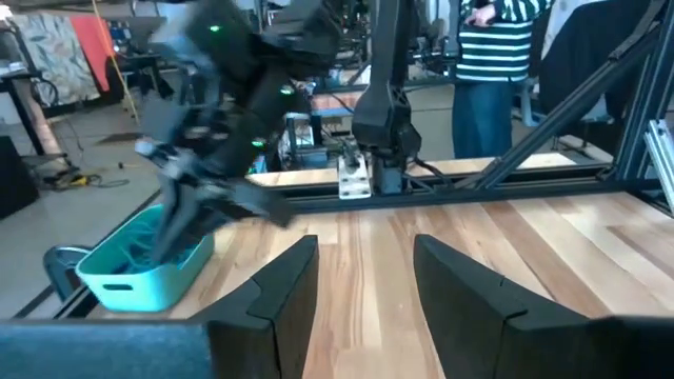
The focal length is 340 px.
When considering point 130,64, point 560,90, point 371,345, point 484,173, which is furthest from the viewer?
point 130,64

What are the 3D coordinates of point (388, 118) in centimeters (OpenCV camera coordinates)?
(6.7, -10.2, 46.8)

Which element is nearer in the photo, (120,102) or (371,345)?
(371,345)

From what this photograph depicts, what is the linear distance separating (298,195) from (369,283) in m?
0.24

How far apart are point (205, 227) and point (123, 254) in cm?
18.8

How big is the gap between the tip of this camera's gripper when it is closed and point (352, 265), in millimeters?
314

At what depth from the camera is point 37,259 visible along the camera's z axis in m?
2.07

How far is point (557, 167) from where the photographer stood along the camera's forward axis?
57.4 cm

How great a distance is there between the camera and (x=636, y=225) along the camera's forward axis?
1.443 ft

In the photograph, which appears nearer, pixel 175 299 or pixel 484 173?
pixel 175 299

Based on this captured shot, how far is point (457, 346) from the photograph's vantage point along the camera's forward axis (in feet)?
0.25

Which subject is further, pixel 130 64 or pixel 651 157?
pixel 130 64

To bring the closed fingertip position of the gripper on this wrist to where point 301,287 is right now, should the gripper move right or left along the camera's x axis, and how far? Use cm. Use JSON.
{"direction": "left", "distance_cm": 1.9}

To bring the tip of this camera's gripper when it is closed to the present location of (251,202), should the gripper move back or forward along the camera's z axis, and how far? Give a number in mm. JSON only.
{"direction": "forward", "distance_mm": 148}

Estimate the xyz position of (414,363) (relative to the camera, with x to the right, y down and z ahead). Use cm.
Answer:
(6.4, 14.6, 28.9)

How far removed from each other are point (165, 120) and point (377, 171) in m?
0.34

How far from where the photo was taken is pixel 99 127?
4.73 meters

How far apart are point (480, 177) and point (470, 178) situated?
1.5 cm

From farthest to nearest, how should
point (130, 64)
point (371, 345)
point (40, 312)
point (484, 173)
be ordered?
1. point (130, 64)
2. point (40, 312)
3. point (484, 173)
4. point (371, 345)

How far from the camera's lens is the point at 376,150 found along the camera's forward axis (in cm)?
50.5

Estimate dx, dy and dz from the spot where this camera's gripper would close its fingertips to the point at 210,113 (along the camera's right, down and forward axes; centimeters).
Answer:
(-11.0, -8.1, 15.4)

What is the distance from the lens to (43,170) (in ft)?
11.17

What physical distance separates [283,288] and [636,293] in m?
0.42

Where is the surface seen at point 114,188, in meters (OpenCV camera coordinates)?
(-2.004, -0.032, 3.014)

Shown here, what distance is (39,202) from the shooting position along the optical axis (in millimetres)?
2869

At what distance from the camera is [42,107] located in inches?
152.09

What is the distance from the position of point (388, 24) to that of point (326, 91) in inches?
41.92
